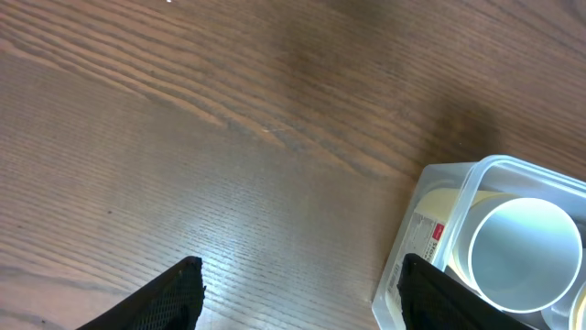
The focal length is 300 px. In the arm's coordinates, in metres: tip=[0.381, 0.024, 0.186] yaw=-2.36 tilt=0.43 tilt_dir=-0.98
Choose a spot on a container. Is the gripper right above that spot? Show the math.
Container: at (501, 174)
Where the gripper would land: (276, 194)
Error right in the picture ~ 0.160 m
Error up in the picture ~ 0.025 m
Picture right, in the arm's axes = (cos(yaw), sin(yaw)) = (cos(-2.36), sin(-2.36)) = (-0.710, -0.704)
Picture up, in the arm's axes = (-sin(yaw), cos(yaw)) = (0.704, -0.710)
Move = error right * picture right + error up * picture up = 0.160 * (-0.710, -0.704) + 0.025 * (0.704, -0.710) = (-0.096, -0.130) m
Goal = tip + move = (0.381, 0.024) + (-0.096, -0.130) = (0.285, -0.106) m
Length of the move = sqrt((-0.096)**2 + (-0.130)**2) = 0.162 m
Lined up (within 0.02 m)? 0.162 >= 0.02, so no
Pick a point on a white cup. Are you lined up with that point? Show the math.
White cup: at (517, 248)
Where the gripper would land: (276, 194)
Error right in the picture ~ 0.187 m
Error up in the picture ~ -0.033 m
Picture right, in the arm's axes = (cos(yaw), sin(yaw)) = (cos(-2.36), sin(-2.36)) = (-0.710, -0.704)
Picture up, in the arm's axes = (-sin(yaw), cos(yaw)) = (0.704, -0.710)
Move = error right * picture right + error up * picture up = 0.187 * (-0.710, -0.704) + (-0.033) * (0.704, -0.710) = (-0.156, -0.108) m
Goal = tip + move = (0.381, 0.024) + (-0.156, -0.108) = (0.225, -0.084) m
Length of the move = sqrt((-0.156)**2 + (-0.108)**2) = 0.190 m
Lined up (within 0.02 m)? 0.190 >= 0.02, so no
